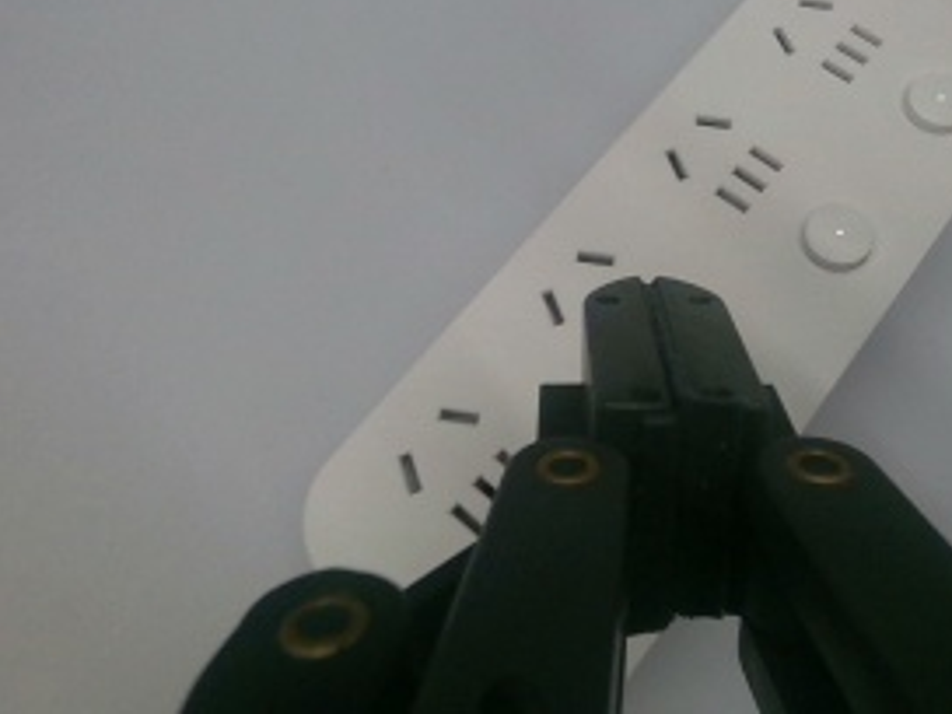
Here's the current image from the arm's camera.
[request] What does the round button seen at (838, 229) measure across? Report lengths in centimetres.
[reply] 1.4cm
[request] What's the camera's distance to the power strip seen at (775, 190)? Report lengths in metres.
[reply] 0.157m
